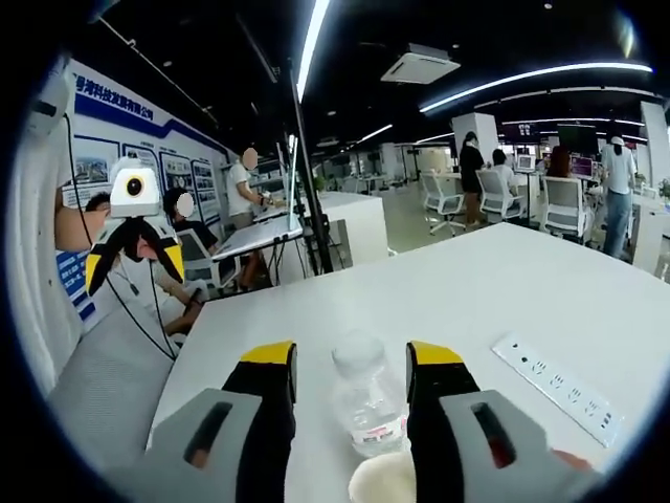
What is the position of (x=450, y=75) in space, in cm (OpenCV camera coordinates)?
(189.0, -306.0, 283.4)

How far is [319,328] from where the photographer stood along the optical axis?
40.7 cm

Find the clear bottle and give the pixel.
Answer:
(366, 403)

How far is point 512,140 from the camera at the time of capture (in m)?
2.42

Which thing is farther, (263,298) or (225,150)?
(225,150)

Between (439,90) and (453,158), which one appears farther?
(453,158)

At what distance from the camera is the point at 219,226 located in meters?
3.58

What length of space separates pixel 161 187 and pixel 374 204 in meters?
2.43

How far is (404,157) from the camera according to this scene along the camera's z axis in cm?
498.4

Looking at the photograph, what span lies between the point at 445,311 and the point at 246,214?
2.24 metres

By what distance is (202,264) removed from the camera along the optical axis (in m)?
1.48

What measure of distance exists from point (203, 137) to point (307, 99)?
2170 millimetres

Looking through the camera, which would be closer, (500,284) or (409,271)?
(500,284)

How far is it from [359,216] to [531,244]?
5.269 feet

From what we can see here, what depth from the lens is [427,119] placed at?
4760 mm

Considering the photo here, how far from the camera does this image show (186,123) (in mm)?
2475

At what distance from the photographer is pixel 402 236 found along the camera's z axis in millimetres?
3226

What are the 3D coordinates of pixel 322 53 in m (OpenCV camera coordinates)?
(-0.331, -2.568, 2.158)
